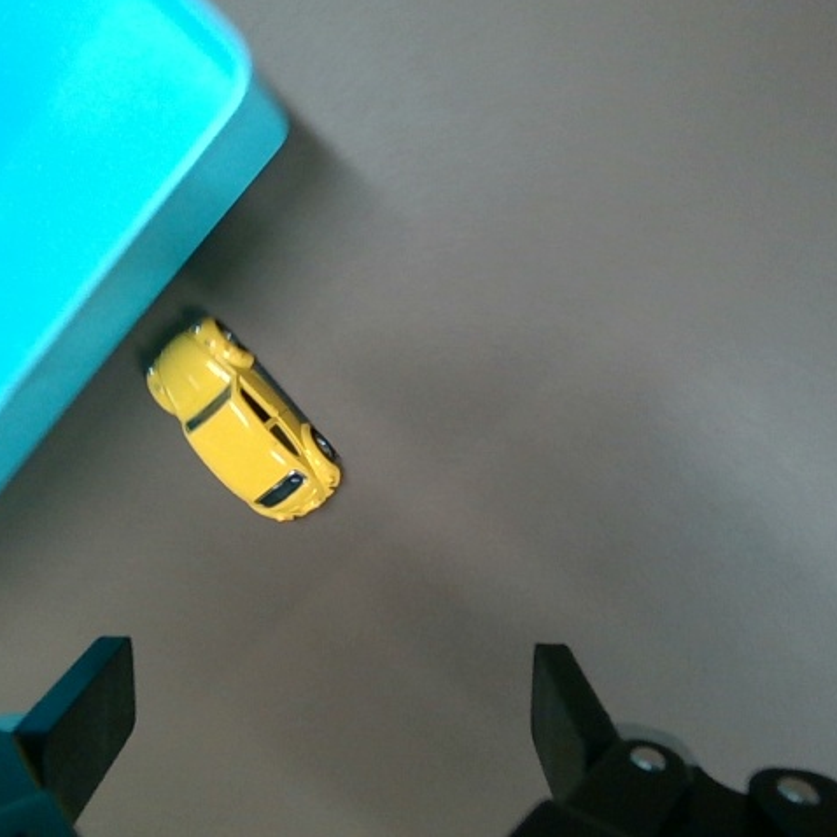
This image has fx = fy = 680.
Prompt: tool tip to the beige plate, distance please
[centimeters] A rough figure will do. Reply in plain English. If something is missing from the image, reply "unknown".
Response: unknown

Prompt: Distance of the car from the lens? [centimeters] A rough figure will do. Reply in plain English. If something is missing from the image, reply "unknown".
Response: 31 cm or so.

